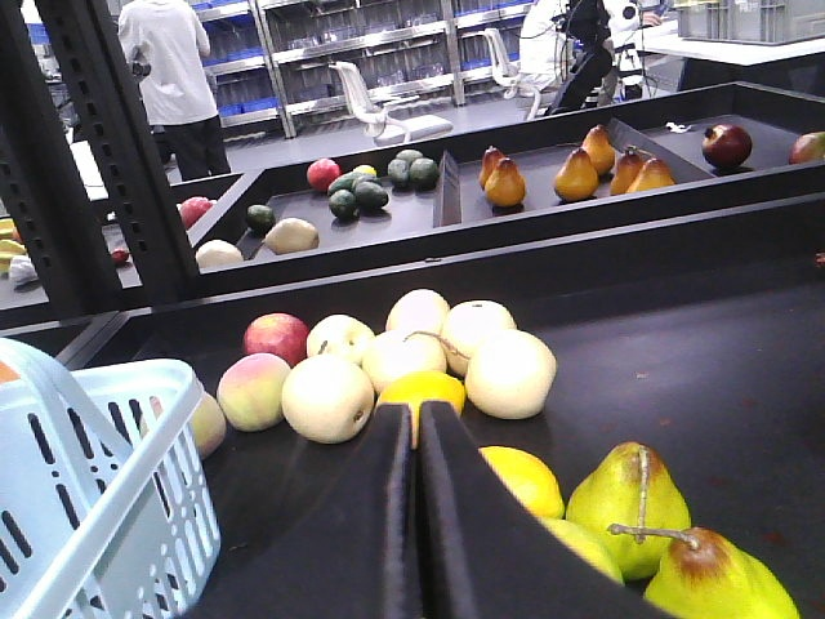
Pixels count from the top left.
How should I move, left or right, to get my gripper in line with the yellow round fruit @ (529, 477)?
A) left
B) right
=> B
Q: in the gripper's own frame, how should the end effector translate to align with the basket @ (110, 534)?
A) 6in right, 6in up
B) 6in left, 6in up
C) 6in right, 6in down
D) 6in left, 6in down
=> D
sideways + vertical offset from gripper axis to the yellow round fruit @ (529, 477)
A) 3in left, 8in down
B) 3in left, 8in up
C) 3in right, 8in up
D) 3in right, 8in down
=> D
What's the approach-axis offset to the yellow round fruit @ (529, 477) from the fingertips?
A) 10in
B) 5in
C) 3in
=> A
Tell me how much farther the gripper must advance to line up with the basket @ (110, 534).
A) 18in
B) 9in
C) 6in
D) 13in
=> C
